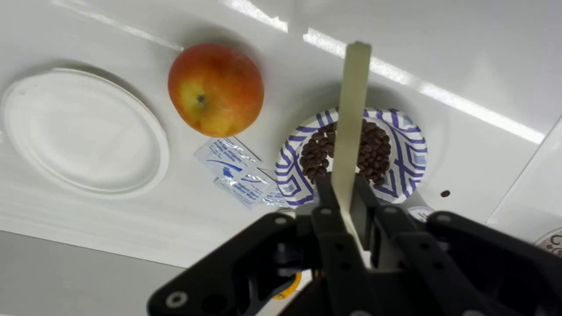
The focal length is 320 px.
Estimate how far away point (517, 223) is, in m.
0.435
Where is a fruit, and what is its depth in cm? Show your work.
Pixel: (215, 84)
Opposite edges: (172, 65), (258, 114)
Span in pixels = sqrt((258 - 172)^2 + (114 - 65)^2) = 99 px
Physical span ≈ 7.6 cm
Distance = focal length * physical span / span in pixels = 320 * 7.6 / 99 = 24.6 cm
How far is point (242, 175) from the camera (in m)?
0.365
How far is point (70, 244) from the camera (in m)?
0.436
